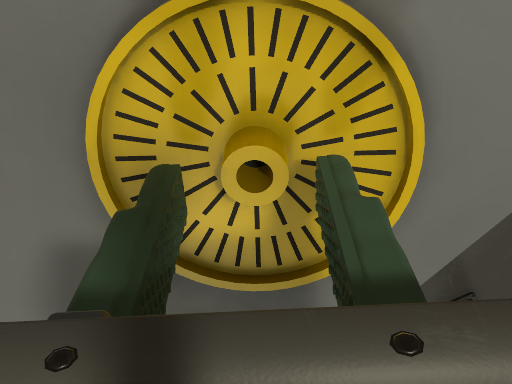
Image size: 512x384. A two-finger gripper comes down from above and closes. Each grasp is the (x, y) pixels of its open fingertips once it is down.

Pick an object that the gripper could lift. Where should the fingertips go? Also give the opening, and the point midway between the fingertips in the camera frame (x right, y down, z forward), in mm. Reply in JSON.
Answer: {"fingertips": [[194, 153], [317, 165]], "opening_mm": 47, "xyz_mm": [0, -12, 181]}

